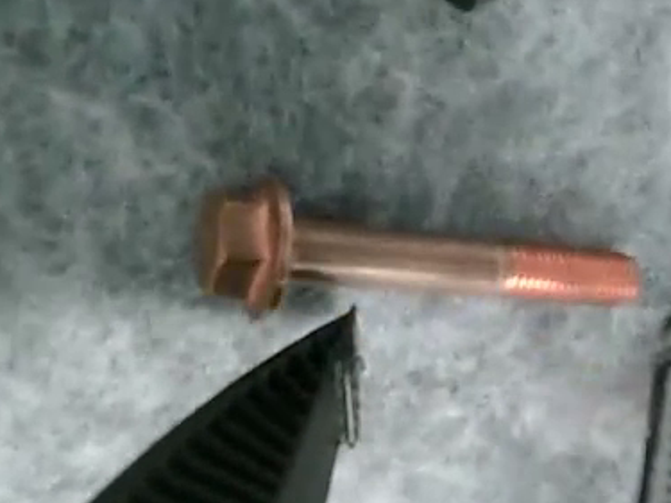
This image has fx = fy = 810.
The distance from the camera to the spot at pixel (339, 321) is 12.5 centimeters.
From where the picture was taken, the grey mat at (24, 65) is about 10.9 centimeters away.
The distance of the grey mat at (24, 65) from the copper bolt at (417, 267) is about 6.2 centimeters.
Measured from the camera, the copper bolt at (417, 267) is 12.4 centimeters away.
From where the picture was taken, the spot at pixel (351, 187) is about 12.5 centimeters away.
The spot at pixel (167, 228) lies at roughly 11.9 centimeters from the camera.
